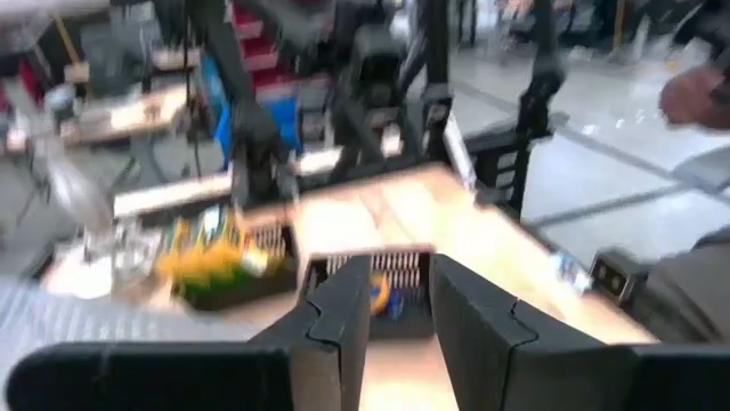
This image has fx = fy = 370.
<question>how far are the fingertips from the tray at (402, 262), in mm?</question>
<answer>Approx. 352 millimeters</answer>
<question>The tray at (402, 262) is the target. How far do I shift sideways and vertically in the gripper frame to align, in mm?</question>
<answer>Right: 30 millimeters; down: 162 millimeters</answer>
